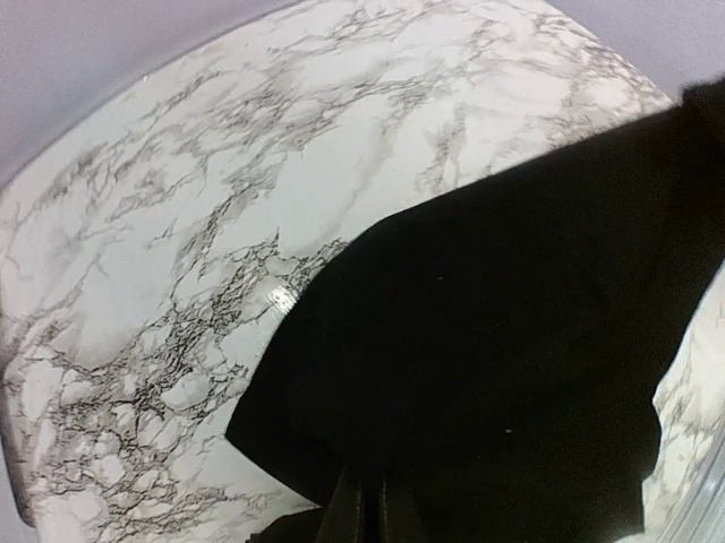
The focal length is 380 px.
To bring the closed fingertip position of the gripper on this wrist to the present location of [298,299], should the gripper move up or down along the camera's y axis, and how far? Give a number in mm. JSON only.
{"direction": "up", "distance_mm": 39}

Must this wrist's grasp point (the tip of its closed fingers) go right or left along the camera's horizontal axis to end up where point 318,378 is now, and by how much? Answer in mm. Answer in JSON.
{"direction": "left", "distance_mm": 35}

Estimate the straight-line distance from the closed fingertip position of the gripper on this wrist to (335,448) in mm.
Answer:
156

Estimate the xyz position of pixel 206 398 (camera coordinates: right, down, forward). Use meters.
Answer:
(-0.114, 0.083, 0.242)

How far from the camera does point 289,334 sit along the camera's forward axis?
262 millimetres

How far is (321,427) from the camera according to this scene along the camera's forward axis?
24.0 centimetres

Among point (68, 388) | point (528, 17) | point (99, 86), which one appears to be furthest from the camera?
point (528, 17)

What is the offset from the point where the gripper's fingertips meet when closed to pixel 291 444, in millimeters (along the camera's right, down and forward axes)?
(-53, 57, 142)

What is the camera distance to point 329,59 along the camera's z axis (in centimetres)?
36.8

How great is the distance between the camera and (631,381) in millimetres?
261

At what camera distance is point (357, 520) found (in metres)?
0.07

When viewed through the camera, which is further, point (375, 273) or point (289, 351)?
point (375, 273)

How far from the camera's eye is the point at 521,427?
0.803 ft

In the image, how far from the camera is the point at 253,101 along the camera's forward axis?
33.9 cm

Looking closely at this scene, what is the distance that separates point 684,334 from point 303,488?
36.7 cm

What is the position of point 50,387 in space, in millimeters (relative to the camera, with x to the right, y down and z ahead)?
(-261, 89, 228)

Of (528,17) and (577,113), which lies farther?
(528,17)

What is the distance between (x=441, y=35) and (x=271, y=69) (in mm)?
213

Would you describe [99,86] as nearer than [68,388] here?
No

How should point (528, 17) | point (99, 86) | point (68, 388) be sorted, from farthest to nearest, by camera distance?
point (528, 17) > point (99, 86) > point (68, 388)

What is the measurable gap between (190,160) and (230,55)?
156 mm

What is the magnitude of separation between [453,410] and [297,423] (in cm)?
10.6

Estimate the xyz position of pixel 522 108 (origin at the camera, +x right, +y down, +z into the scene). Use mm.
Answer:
(166, -186, 365)

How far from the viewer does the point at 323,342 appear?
261 mm

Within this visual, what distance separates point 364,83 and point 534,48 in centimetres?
25.8

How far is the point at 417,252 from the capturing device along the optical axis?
289mm

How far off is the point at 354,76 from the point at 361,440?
0.34 metres
